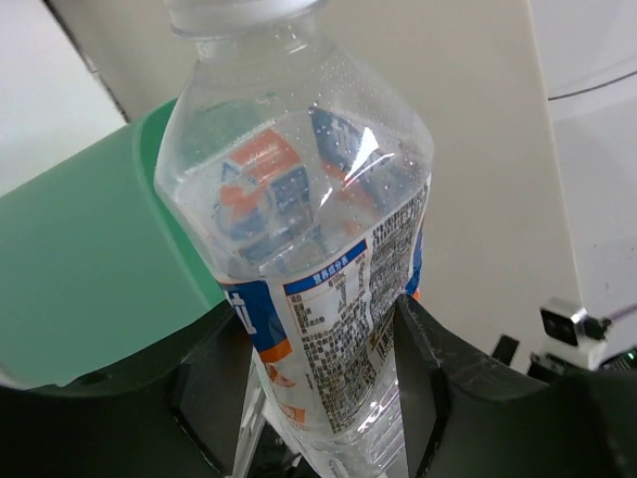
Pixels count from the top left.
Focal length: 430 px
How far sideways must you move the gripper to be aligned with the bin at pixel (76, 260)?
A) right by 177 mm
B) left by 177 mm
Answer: B)
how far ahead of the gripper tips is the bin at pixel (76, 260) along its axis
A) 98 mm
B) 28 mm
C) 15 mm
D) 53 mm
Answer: A)
